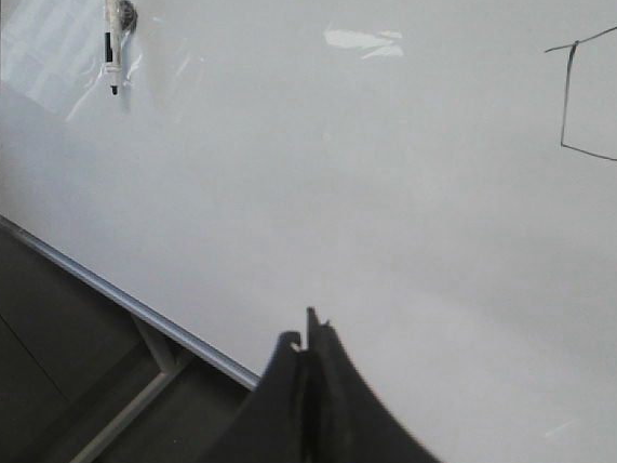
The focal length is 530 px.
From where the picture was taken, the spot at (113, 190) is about 59.1 cm away.
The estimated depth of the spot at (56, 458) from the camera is 123.7 cm.
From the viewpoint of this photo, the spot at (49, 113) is 63.0 cm away.
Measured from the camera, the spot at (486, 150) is 34.7 cm away.
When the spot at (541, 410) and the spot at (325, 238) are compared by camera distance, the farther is the spot at (325, 238).
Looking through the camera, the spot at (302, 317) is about 46.5 cm away.
